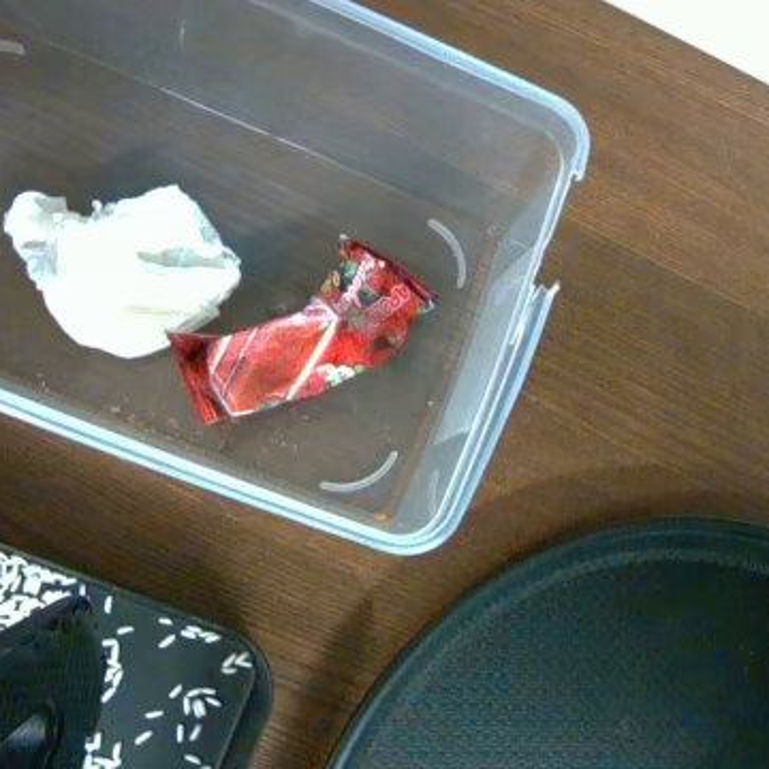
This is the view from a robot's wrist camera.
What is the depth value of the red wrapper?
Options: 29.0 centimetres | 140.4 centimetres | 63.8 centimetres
29.0 centimetres
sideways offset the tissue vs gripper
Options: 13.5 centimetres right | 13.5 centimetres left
13.5 centimetres left
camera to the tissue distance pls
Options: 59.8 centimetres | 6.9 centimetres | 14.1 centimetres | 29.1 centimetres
29.1 centimetres
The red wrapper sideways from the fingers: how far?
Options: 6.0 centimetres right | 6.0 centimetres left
6.0 centimetres left
